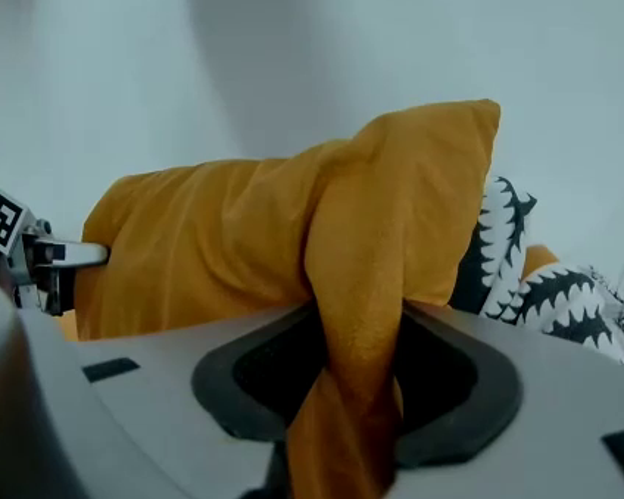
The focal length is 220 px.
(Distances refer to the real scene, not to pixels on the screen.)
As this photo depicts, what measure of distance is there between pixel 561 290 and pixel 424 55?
0.302 meters

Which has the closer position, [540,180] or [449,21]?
[449,21]

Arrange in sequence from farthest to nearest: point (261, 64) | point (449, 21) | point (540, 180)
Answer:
1. point (261, 64)
2. point (540, 180)
3. point (449, 21)

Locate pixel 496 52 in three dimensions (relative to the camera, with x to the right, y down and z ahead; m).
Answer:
(0.195, -0.209, 0.127)

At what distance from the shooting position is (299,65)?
0.736 feet

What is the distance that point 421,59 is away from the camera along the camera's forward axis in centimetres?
16.8

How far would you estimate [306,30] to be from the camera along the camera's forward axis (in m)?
0.194

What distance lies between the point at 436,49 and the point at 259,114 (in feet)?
0.817

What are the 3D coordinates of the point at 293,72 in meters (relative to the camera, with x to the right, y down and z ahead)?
(-0.034, -0.222, 0.233)

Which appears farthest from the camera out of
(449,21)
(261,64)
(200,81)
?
(200,81)

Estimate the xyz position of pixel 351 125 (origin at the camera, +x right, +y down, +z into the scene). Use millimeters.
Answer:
(45, -153, 246)

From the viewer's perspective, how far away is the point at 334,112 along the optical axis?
0.243 m

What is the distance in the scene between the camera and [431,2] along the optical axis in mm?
123

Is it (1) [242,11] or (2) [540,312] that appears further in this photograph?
(1) [242,11]

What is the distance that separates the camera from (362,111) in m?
0.229

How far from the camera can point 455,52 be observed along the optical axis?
148mm

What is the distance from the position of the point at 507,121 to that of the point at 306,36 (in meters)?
0.272

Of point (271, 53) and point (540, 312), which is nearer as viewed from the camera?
point (540, 312)

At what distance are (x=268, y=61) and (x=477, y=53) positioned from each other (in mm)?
266

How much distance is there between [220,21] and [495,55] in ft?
1.254

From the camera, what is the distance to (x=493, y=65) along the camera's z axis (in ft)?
0.450

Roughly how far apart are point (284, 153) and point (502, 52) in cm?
31.3

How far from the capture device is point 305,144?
0.284 metres
